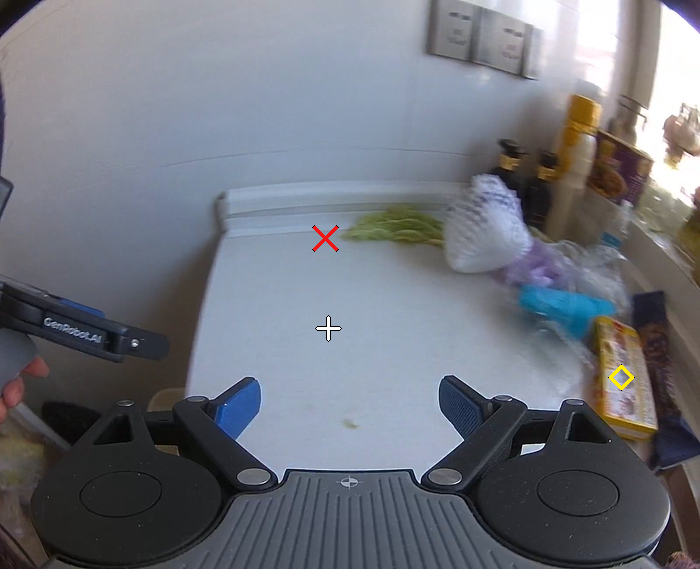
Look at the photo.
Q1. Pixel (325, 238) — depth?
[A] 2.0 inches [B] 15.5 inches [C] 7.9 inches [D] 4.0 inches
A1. B

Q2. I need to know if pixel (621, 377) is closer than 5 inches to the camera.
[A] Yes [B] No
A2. B

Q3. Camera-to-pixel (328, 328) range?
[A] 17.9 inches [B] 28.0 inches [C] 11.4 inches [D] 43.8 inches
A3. C

